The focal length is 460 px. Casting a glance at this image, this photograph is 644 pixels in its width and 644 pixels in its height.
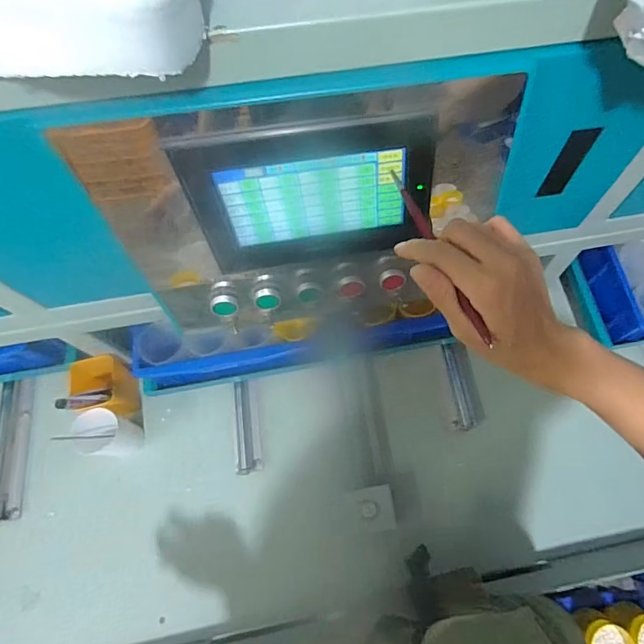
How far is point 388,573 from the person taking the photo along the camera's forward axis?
0.65 meters

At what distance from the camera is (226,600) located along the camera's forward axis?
2.286 ft

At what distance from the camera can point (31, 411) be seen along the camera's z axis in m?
0.82

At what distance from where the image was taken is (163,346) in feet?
2.30

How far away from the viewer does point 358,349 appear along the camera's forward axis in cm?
76.5

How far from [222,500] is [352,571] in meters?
0.23

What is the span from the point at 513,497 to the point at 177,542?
1.666 feet

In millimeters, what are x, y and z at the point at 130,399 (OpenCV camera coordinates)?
(-304, 123, 811)

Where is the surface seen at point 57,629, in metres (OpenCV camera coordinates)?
(-0.353, 0.418, 0.713)

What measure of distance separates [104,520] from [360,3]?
76.3cm

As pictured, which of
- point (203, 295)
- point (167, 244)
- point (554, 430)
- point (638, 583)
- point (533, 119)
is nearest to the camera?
point (533, 119)

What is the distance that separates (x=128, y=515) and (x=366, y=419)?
383mm

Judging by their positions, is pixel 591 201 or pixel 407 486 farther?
pixel 407 486

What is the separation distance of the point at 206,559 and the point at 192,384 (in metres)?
0.25

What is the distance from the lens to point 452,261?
0.31 m

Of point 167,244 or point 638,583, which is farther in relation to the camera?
point 638,583

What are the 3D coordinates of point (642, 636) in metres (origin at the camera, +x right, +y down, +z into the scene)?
(0.465, 0.451, 0.639)

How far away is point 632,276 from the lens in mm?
643

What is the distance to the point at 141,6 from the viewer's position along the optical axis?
0.745 feet

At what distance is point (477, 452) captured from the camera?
72.1 cm

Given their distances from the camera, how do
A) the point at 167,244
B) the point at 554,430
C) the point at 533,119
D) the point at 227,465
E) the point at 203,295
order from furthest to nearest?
the point at 227,465, the point at 554,430, the point at 203,295, the point at 167,244, the point at 533,119

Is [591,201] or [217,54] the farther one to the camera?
[591,201]

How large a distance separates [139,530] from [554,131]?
30.06 inches
